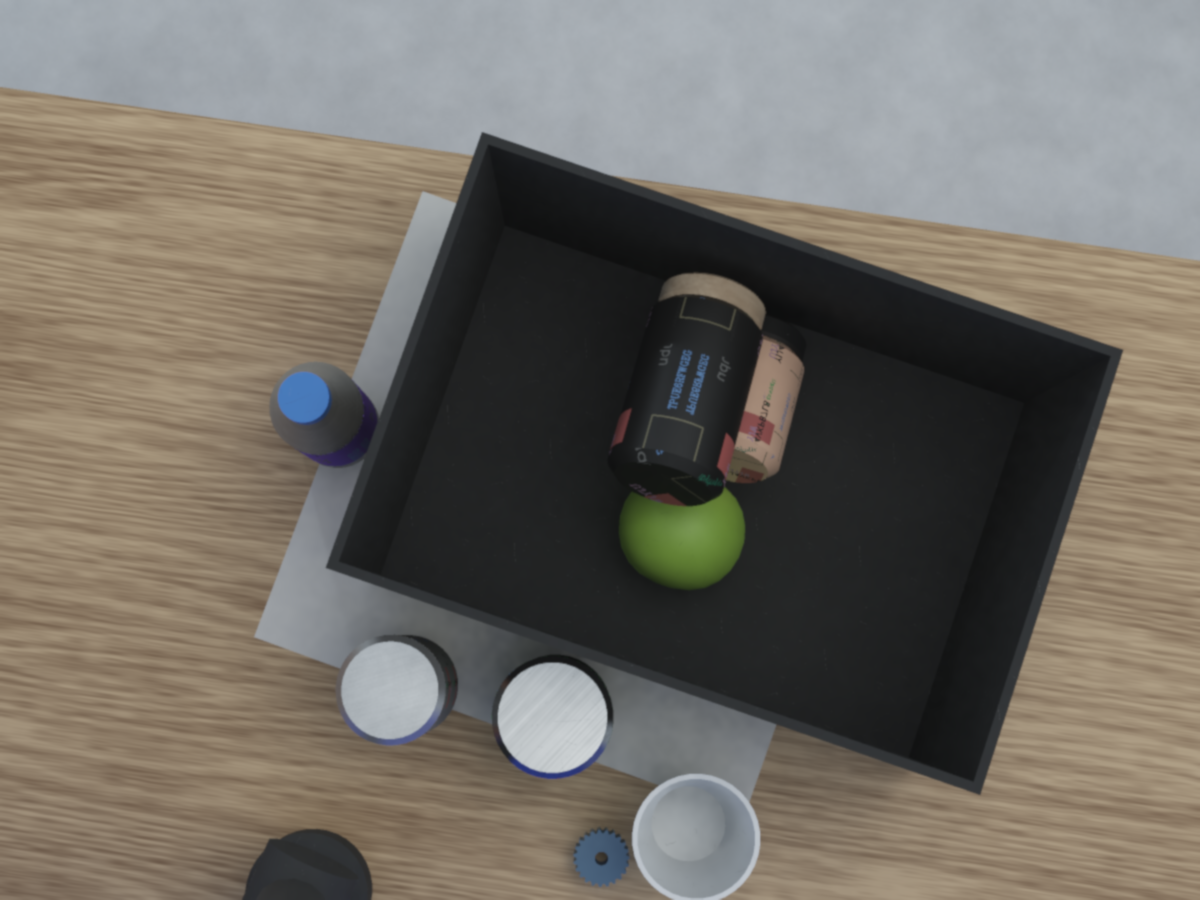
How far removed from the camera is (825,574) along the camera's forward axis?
1.29 metres

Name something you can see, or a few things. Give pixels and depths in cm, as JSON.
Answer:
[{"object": "bottle", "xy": [323, 414], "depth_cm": 114.4}, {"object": "gear", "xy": [605, 867], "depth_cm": 125.0}]

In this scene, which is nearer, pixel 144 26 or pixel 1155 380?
pixel 1155 380

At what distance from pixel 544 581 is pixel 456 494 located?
0.270 ft

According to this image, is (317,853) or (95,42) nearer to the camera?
(317,853)

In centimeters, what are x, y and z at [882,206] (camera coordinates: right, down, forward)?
(28.2, -24.3, 193.6)

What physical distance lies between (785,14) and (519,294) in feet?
2.52

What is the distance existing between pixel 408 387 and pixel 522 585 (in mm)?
224

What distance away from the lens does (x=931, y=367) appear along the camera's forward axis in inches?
50.71

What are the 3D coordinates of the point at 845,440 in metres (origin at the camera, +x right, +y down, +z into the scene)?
(0.164, -0.006, 1.296)

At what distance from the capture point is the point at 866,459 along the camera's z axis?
1295 mm

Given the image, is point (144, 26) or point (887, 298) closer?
point (887, 298)

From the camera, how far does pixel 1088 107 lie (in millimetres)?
1947

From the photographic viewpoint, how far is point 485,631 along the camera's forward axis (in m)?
1.28

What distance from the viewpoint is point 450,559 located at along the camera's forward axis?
1.29 m

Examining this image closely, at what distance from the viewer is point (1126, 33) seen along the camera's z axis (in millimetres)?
1954

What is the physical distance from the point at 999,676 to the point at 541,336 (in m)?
0.40

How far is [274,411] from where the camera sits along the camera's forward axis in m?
1.18
